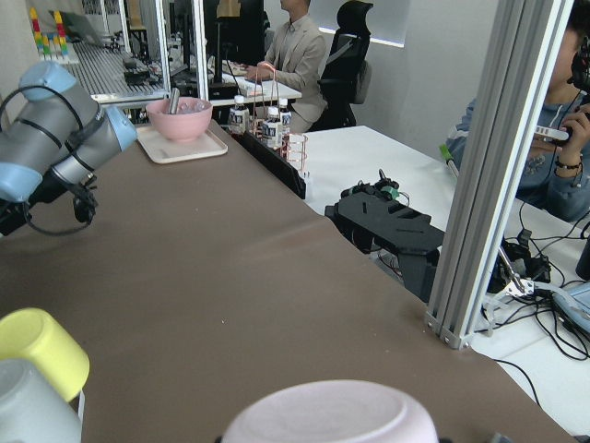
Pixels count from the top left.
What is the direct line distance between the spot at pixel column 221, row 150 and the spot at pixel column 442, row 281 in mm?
828
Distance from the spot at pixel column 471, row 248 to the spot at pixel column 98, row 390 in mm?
499
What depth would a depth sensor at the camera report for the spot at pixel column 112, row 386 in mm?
532
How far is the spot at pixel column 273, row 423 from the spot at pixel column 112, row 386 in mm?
473
